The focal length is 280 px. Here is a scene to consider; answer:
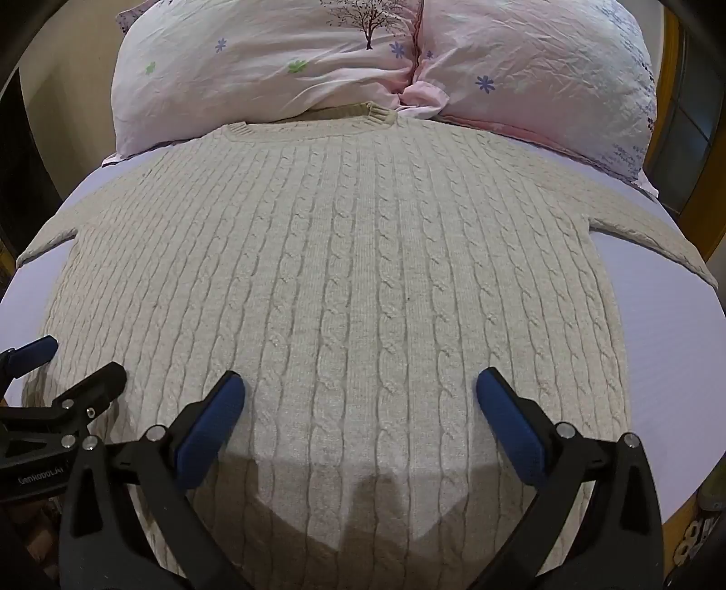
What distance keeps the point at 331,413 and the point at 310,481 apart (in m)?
0.030

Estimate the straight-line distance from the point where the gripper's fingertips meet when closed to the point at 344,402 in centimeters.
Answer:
2.2

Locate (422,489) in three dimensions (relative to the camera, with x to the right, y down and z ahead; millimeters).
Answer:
(23, 73, 89)

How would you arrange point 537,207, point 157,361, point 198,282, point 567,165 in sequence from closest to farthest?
point 157,361 < point 198,282 < point 537,207 < point 567,165

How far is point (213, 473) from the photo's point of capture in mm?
88

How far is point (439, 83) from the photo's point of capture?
0.949 feet

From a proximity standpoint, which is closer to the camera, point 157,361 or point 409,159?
point 157,361

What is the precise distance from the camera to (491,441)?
3.90 inches

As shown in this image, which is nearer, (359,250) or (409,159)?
(359,250)

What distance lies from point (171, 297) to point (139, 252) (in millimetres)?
70

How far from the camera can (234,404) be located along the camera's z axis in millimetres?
99

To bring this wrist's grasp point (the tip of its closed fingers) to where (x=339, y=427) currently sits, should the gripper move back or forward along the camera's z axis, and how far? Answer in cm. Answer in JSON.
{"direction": "back", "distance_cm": 2.5}

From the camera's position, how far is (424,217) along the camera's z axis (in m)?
0.176

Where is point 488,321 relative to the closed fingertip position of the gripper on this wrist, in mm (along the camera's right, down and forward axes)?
(62, -26, 2)

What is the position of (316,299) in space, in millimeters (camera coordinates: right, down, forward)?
(-23, 0, 138)

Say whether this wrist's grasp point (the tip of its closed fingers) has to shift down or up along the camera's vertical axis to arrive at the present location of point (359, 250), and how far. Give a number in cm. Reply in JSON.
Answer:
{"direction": "up", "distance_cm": 6.5}

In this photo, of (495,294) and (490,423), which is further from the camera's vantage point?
(495,294)

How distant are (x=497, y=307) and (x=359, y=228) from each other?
9.3 centimetres

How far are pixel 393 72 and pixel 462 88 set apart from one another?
0.320 feet

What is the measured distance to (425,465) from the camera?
0.312 feet

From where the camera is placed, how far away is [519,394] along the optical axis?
10.9 cm

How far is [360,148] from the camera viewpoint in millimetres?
237

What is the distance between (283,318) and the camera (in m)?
0.131

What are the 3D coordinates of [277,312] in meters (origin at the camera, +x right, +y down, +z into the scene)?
(-0.043, 0.006, 0.134)

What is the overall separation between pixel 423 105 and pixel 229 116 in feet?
0.889

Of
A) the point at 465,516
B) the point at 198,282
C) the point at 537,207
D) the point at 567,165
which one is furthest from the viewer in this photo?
the point at 567,165

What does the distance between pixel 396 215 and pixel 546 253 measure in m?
0.107
